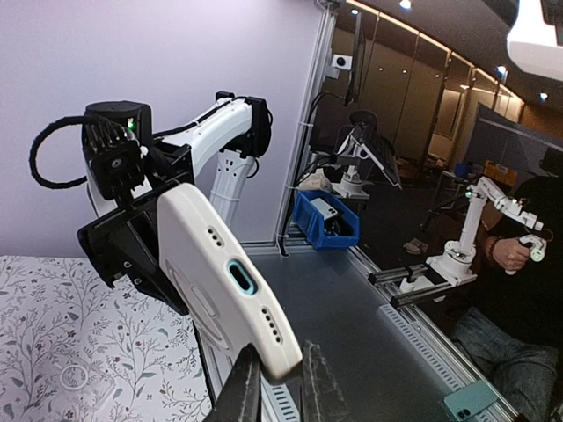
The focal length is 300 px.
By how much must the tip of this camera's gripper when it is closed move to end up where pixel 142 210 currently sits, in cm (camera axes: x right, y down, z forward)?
(-10.9, -4.9, 12.8)

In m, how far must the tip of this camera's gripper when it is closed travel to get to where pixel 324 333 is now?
0.580

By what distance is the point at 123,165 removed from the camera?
17.8cm

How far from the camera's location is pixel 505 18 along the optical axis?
2.183 meters

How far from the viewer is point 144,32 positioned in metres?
0.548

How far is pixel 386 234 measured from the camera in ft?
10.005

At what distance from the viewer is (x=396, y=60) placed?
137.32 inches

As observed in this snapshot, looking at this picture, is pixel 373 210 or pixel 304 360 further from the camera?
pixel 373 210

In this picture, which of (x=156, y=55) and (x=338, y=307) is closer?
(x=156, y=55)

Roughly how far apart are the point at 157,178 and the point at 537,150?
355.1 cm

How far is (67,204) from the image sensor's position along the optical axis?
640mm

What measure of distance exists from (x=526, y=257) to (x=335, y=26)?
810mm

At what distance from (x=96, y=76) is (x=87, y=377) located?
61.8cm

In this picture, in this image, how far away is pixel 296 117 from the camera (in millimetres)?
770

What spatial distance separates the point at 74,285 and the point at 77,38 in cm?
56.5

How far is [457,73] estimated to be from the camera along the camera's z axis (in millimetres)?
3792

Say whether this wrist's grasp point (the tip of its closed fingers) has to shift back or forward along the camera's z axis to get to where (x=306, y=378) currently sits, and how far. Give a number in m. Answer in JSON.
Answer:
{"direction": "back", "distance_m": 0.023}

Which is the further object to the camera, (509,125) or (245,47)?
(509,125)

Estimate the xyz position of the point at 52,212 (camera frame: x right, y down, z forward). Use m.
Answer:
(-0.591, 0.014, 0.630)

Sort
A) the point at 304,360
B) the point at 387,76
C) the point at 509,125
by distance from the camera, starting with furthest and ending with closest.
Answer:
the point at 387,76
the point at 509,125
the point at 304,360

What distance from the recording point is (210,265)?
0.283 feet

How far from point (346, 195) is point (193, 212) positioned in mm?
1350

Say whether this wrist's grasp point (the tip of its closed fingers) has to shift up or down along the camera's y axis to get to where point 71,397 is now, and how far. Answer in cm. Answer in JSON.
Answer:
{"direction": "down", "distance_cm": 26.0}

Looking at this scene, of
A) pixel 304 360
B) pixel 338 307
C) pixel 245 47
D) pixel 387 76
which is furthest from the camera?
pixel 387 76

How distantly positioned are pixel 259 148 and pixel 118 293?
0.448 metres

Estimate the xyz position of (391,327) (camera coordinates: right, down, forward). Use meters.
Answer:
(0.275, 0.295, 0.660)

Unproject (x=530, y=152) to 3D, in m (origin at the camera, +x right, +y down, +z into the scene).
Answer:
(2.702, -0.583, 2.394)
